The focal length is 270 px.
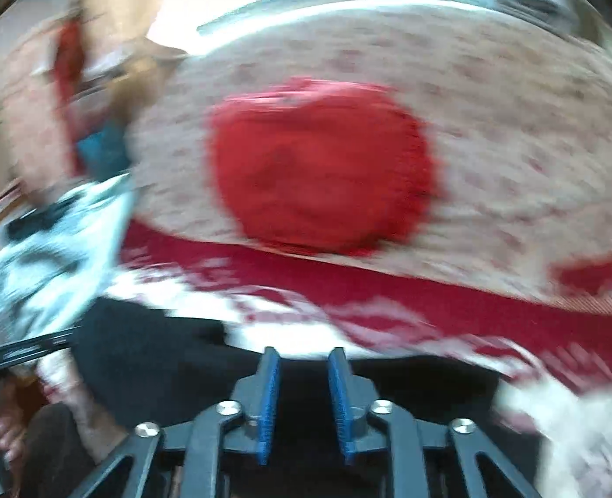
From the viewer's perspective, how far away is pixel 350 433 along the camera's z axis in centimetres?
6.6

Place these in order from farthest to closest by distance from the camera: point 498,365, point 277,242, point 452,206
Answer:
point 277,242, point 452,206, point 498,365

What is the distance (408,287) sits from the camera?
12.53 inches

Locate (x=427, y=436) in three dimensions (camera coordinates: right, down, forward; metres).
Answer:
(0.038, 0.056, 0.062)

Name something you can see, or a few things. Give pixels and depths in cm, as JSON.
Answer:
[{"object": "pants", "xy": [157, 349], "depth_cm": 25.0}]

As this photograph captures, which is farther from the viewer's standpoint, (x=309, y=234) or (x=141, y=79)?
(x=141, y=79)

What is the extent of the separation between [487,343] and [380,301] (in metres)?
0.135

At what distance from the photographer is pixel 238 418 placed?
0.069 meters

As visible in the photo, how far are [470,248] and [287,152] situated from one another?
350 mm

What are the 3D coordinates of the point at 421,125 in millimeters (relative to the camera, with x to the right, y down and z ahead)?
(180, -200, 366)

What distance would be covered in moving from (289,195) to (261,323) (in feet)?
0.721

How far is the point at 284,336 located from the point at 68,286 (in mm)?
486

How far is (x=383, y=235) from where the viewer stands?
449 mm

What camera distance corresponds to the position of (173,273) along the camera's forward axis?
16.72 inches

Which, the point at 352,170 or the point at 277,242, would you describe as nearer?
the point at 352,170

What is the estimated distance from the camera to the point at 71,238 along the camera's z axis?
42.5 centimetres

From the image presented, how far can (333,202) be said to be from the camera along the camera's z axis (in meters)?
0.415

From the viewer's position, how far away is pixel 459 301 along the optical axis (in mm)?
284
